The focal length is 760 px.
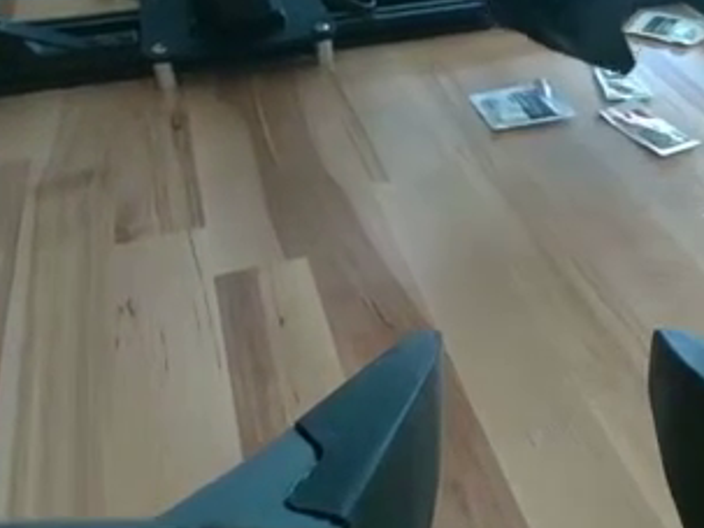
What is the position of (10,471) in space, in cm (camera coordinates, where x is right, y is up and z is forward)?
(-12.0, -7.4, 29.9)

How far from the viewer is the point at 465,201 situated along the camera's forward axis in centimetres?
40.0

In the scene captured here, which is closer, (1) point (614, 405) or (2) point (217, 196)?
(1) point (614, 405)

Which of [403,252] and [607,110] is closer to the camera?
[403,252]

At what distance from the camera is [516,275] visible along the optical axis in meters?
0.351

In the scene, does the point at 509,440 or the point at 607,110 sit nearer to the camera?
the point at 509,440

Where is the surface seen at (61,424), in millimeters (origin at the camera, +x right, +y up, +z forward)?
(-108, -60, 313)

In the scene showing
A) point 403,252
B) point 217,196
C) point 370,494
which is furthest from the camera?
point 217,196

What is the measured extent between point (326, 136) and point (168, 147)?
0.299ft

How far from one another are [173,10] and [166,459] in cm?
35.7

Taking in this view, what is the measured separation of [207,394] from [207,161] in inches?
6.81

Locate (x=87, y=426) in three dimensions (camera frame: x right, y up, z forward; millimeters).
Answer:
(-98, -61, 310)

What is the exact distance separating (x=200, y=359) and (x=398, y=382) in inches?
10.03

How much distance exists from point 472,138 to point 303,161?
0.331 feet

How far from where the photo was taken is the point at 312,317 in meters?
0.343

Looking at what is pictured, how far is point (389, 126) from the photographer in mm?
462

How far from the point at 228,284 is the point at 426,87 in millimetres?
213

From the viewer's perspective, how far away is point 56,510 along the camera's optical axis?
0.930ft

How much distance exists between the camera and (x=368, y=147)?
0.447 meters

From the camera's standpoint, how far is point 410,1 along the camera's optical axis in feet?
1.910

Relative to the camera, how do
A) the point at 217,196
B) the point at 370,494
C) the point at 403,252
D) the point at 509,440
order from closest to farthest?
the point at 370,494 → the point at 509,440 → the point at 403,252 → the point at 217,196

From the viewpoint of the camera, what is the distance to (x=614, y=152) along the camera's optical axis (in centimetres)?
42.4

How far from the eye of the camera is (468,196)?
40.1 cm
